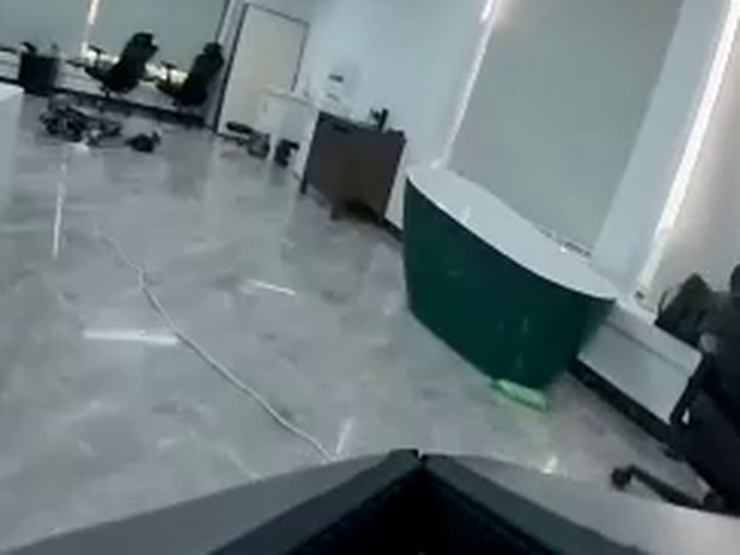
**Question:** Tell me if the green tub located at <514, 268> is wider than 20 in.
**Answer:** yep

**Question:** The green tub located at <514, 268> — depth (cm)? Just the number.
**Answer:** 174.3

